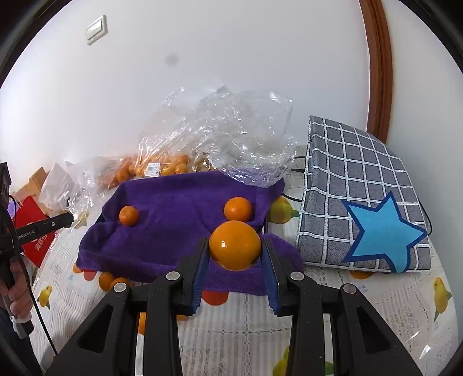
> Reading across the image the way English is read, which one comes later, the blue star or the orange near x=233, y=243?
The blue star
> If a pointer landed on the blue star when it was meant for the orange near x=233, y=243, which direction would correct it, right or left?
Left
